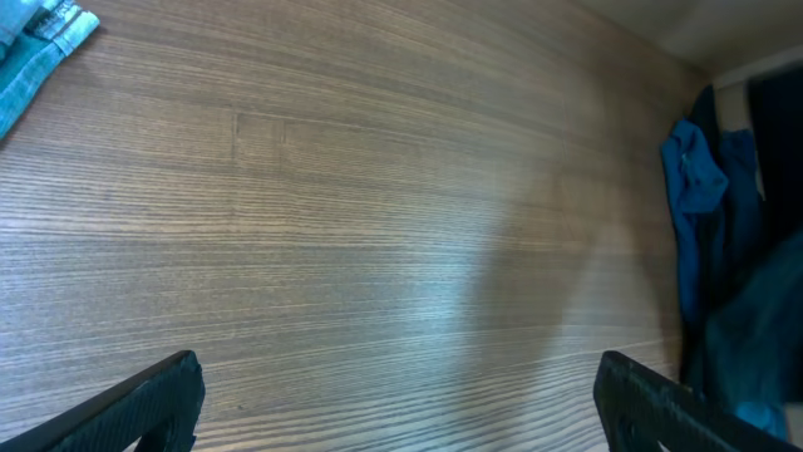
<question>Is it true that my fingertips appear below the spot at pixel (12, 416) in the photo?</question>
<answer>No.</answer>
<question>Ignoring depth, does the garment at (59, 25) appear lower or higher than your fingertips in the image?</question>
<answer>Higher.</answer>
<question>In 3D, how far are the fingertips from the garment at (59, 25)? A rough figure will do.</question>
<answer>About 12 in.</answer>
